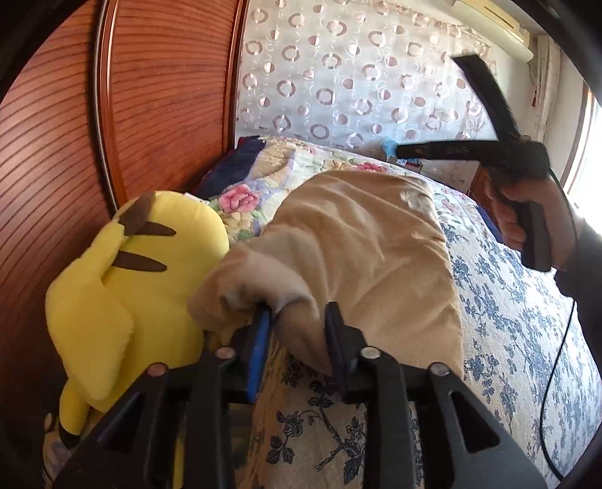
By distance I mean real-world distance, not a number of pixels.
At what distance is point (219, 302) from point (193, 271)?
0.224 m

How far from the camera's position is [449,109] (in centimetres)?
137.2

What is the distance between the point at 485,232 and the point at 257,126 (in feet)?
6.112

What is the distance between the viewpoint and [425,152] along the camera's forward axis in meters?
0.184

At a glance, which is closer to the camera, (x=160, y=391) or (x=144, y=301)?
(x=160, y=391)

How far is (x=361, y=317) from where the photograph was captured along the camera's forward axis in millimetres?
132

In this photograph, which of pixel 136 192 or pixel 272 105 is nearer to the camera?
pixel 136 192

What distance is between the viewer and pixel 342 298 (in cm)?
14.0

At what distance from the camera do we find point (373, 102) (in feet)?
4.995

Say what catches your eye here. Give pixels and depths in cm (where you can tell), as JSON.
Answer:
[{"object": "wooden slatted headboard", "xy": [68, 132]}, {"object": "blue-patterned bedspread", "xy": [527, 339]}, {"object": "yellow plush toy", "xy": [124, 286], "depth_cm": 23.1}, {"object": "beige garment", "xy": [361, 245], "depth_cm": 17.1}, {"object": "circle-patterned curtain", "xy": [339, 75], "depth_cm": 141.6}]

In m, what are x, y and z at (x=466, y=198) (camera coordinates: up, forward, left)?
(0.327, 1.172, -1.070)

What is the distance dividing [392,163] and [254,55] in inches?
56.29

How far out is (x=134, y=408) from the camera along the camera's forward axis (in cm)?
4.6

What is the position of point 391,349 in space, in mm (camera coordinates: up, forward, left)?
(-57, 117, -53)

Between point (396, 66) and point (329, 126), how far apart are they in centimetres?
80.1

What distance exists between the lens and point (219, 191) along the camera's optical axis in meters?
0.618

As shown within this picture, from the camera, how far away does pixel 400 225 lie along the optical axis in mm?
197

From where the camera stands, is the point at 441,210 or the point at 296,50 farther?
the point at 296,50
